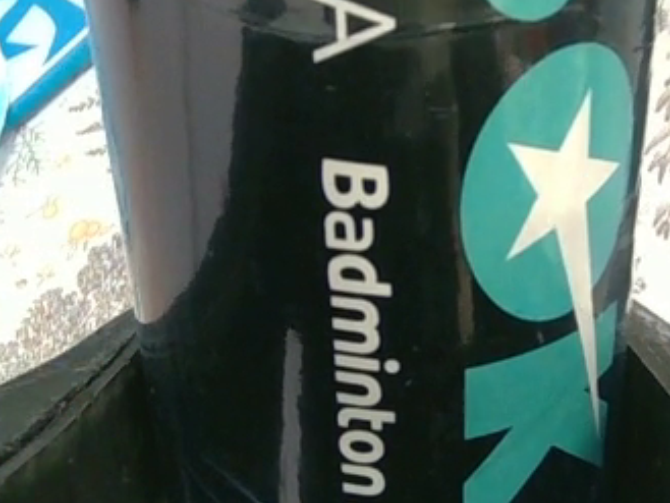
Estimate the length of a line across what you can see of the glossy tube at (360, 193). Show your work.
True size ≈ 5.3 cm
Opposite edges: (119, 193), (636, 193)
Apparent size = 636 - 119 = 517 px
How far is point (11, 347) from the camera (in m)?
0.403
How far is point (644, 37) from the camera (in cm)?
8.7
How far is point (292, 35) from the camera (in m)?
0.072
